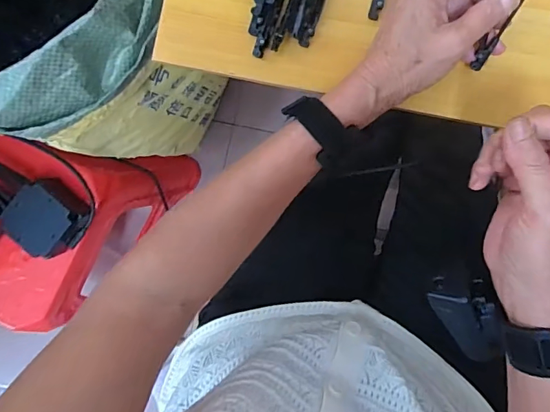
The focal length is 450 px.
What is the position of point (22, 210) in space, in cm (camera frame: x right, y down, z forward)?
(-31.0, 0.0, 59.6)

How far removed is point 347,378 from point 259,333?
0.09 meters

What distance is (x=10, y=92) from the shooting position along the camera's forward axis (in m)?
0.44

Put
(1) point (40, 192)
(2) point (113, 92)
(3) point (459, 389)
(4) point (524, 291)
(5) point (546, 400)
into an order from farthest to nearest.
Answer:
(1) point (40, 192) > (2) point (113, 92) > (3) point (459, 389) > (5) point (546, 400) > (4) point (524, 291)

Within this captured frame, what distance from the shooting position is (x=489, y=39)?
291mm

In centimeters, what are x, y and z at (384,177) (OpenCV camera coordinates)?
(14.4, -3.9, 56.3)

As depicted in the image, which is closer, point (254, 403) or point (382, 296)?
point (254, 403)

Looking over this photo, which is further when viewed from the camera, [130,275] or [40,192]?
[40,192]

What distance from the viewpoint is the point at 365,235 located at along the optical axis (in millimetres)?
543

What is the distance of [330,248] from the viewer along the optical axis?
1.737 feet

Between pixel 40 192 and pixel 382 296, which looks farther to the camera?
pixel 40 192

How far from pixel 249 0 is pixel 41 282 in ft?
1.69

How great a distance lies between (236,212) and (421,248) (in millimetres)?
267

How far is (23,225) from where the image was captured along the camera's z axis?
599 mm

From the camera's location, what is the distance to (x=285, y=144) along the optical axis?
294 mm

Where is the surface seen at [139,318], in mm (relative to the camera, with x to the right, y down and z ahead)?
(-78, 63, 284)

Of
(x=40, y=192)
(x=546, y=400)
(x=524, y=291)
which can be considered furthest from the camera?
(x=40, y=192)

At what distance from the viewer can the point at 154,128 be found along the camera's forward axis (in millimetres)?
673

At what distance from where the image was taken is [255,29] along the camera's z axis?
33.5cm

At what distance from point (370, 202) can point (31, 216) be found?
41.8 centimetres

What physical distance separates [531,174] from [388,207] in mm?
327

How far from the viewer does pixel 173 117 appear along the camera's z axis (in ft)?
2.29

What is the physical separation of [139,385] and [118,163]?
0.47 meters
